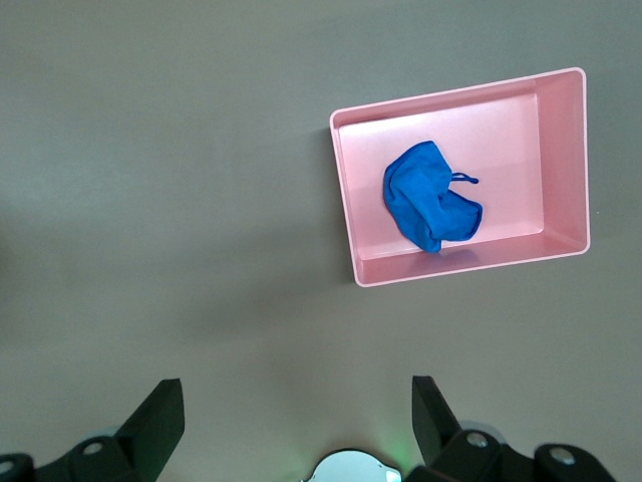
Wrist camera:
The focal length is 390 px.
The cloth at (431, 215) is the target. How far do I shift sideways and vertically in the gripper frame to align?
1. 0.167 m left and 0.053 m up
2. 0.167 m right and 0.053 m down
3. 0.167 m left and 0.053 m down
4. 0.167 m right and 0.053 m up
4

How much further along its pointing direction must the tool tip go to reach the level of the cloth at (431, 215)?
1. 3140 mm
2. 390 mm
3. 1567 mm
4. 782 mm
2

